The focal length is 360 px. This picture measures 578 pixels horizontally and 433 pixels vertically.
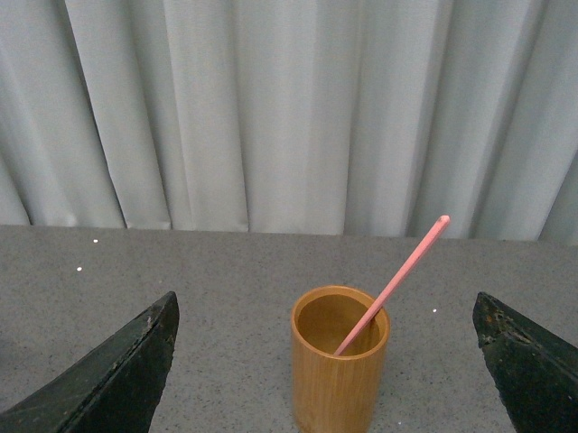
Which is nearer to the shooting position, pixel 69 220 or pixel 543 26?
pixel 543 26

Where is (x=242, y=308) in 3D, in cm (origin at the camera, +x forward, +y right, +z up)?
(48.4, -6.3, -11.9)

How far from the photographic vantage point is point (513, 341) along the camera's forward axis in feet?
0.274

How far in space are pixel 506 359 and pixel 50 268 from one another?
634 millimetres

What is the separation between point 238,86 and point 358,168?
0.239 m

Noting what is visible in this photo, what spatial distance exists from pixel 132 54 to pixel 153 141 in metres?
0.130

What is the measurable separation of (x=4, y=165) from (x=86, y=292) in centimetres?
30.3

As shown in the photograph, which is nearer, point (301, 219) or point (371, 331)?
point (371, 331)

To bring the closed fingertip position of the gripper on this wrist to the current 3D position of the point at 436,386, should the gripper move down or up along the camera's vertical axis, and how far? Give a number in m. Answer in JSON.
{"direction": "down", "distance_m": 0.157}

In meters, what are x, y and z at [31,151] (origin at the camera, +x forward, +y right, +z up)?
(0.600, -0.435, 0.118)

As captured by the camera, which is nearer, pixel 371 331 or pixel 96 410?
pixel 96 410

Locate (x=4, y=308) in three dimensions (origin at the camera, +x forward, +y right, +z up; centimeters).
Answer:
(48.5, -38.8, -12.0)

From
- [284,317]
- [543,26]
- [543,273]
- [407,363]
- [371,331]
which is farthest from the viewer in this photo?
[543,273]

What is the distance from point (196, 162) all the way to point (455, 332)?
443 millimetres

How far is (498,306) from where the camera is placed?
0.090 meters

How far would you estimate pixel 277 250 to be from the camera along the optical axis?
0.596 meters

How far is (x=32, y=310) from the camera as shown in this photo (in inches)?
18.95

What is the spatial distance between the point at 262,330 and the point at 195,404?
4.59 inches

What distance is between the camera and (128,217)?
0.638 meters

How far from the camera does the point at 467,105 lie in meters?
0.554

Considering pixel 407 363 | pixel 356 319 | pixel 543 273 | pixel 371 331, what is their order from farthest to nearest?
1. pixel 543 273
2. pixel 407 363
3. pixel 356 319
4. pixel 371 331

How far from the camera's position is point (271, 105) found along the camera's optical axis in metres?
0.546

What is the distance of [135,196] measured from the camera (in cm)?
61.0

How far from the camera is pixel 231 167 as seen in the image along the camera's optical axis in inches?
22.79

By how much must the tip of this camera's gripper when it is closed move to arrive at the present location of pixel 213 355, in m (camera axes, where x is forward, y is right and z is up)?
(0.318, -0.096, -0.135)

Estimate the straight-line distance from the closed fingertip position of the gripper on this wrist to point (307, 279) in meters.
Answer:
0.442

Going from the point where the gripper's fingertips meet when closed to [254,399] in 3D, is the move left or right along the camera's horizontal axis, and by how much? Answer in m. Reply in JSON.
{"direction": "left", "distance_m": 0.045}
